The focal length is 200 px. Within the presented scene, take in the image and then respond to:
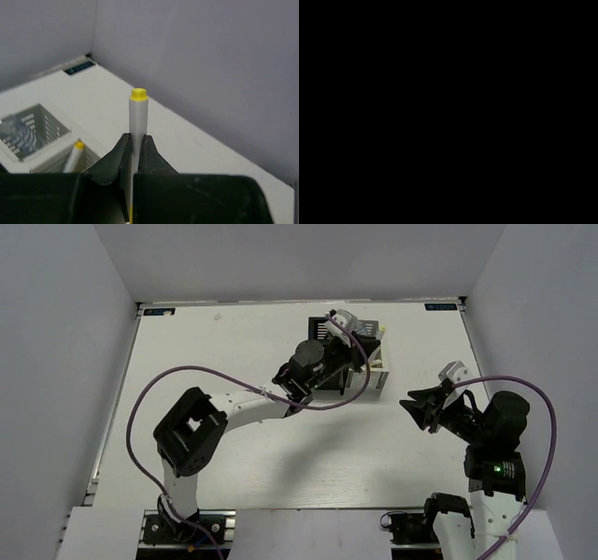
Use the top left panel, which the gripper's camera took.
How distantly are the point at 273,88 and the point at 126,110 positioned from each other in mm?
361

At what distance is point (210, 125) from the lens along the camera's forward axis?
60.5 centimetres

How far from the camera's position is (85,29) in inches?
25.30

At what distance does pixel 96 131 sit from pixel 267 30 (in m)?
0.430

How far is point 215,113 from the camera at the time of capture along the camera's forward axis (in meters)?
0.579

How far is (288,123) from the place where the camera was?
491mm

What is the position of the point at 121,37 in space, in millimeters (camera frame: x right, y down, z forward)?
(-88, -230, 632)

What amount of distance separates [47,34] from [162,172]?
0.579 metres

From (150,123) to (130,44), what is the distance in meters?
0.258

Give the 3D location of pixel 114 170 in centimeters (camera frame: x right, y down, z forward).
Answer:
(-1.4, 2.4, 8.2)

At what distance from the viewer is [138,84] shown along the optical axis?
67.9 cm

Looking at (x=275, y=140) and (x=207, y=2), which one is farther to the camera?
(x=275, y=140)

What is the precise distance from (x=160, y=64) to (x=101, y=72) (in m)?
0.189

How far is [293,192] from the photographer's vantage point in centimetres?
50.5

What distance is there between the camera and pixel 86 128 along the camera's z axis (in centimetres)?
46.9

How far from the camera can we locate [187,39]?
0.527 m

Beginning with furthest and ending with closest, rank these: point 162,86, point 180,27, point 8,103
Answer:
point 162,86
point 180,27
point 8,103

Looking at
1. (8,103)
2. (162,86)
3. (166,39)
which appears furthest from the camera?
(162,86)

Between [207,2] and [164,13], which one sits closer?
[207,2]

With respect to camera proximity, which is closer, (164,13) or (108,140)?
(108,140)

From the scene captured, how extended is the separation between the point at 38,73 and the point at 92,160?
16.27 inches

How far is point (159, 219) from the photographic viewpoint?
0.029 metres

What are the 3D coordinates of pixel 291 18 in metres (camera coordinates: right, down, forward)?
(0.277, -0.183, 0.403)
